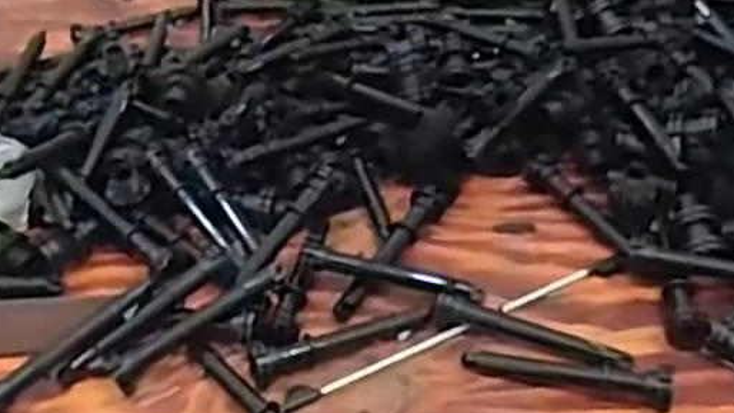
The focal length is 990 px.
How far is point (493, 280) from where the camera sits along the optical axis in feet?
1.73

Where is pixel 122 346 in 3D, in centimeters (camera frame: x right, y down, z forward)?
(-11.8, 6.7, 47.9)

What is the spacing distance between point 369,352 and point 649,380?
5.17 inches

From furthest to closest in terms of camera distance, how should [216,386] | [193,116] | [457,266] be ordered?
1. [193,116]
2. [457,266]
3. [216,386]

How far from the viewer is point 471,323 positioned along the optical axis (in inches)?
19.41

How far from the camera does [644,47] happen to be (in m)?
0.63

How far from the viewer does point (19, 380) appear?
1.515 ft

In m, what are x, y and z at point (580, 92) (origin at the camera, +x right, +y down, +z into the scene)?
(0.130, -0.070, 0.603)

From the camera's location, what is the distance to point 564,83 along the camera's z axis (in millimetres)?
595

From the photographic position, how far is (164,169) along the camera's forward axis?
21.67 inches

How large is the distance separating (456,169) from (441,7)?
0.601 ft

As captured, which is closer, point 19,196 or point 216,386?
point 216,386

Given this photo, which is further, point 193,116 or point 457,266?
point 193,116

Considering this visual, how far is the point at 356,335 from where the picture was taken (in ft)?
1.61

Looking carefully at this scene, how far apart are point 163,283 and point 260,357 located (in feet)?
0.22

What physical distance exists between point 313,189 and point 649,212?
7.25 inches

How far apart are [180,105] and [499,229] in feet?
0.68

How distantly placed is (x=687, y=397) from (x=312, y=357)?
17.6 centimetres

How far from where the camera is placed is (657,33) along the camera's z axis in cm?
64.1

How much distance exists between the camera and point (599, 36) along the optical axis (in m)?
0.64

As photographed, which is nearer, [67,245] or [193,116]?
[67,245]

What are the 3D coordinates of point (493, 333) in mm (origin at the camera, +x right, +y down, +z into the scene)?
(62, 62, 490)

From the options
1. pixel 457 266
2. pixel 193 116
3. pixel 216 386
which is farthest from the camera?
pixel 193 116
